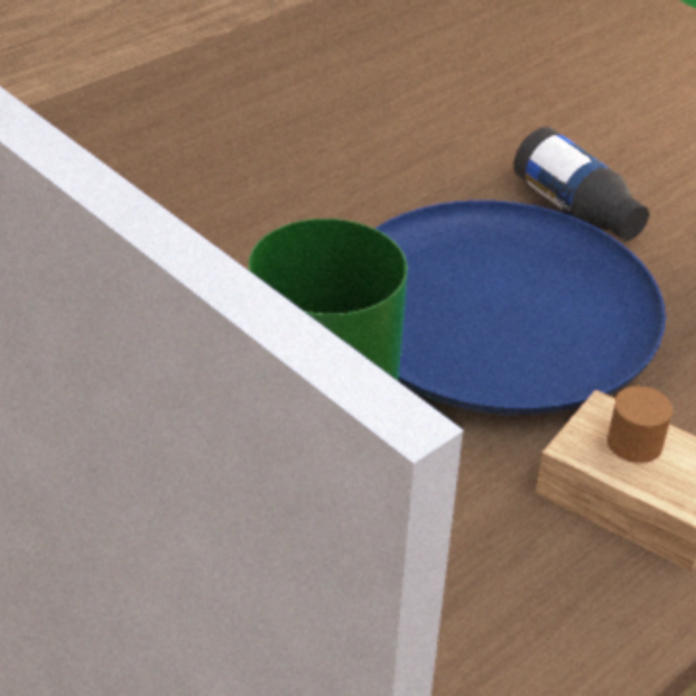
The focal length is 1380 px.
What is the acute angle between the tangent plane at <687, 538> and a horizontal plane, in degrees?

90°

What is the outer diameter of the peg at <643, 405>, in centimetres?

3.4 cm

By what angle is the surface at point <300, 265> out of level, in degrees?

90°

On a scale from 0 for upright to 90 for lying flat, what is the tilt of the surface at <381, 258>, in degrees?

0°

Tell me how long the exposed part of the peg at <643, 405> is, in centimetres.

3.1 cm

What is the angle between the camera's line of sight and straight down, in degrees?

49°

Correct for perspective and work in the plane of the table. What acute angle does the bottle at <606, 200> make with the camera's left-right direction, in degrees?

55°

